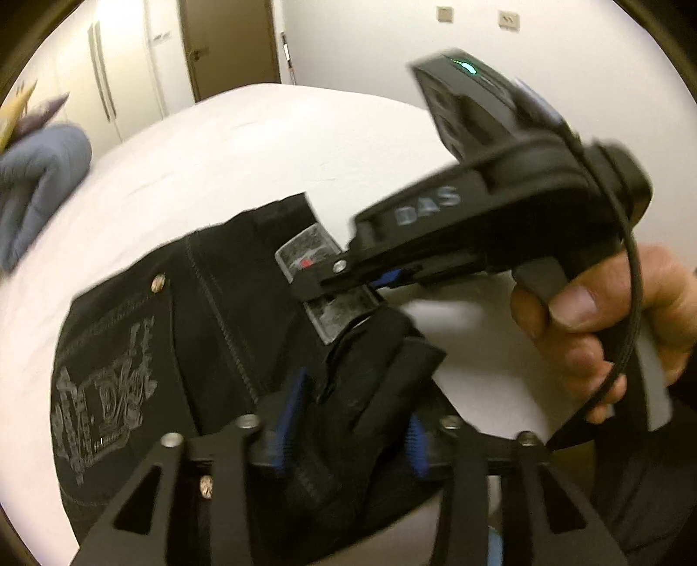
Q: Can you tell me which is farther away, the spot at column 486, row 402 or the white bed @ column 218, row 153?
A: white bed @ column 218, row 153
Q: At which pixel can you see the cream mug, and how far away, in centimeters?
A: Not found.
